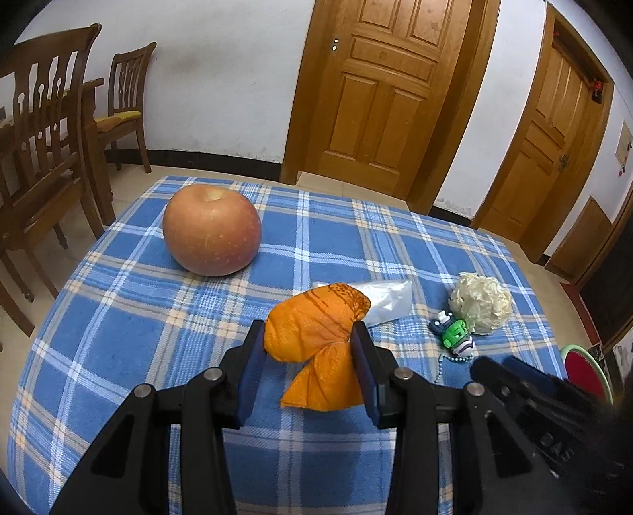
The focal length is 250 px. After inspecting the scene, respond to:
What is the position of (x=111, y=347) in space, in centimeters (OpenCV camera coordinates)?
(-13.9, 6.0, 11.6)

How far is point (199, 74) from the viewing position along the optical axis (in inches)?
40.41

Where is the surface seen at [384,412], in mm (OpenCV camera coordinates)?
(21, 48, 64)

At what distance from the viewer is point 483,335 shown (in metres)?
0.19

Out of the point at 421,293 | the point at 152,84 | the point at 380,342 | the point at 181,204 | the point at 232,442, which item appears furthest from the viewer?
the point at 152,84

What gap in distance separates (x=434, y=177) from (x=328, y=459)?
1.55 meters

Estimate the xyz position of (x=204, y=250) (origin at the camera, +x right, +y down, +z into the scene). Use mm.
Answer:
(-73, -5, 150)

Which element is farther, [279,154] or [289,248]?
[279,154]

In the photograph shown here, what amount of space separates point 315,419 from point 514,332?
8.99 inches

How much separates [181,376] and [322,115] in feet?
5.29

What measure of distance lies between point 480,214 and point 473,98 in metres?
0.81

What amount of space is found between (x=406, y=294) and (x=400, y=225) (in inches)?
5.73

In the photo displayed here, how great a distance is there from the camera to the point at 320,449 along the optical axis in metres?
0.11

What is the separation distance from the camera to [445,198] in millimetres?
1427

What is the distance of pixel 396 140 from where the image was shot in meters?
1.44

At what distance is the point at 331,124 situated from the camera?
1.43m

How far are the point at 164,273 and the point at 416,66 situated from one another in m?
1.66

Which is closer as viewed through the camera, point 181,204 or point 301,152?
point 181,204

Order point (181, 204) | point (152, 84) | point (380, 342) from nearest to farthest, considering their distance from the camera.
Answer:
point (181, 204) → point (380, 342) → point (152, 84)

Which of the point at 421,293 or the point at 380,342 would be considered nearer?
the point at 380,342

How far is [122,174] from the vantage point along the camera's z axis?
4.331 ft

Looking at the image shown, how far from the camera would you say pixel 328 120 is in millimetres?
1416

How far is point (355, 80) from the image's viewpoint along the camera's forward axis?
121.9 cm
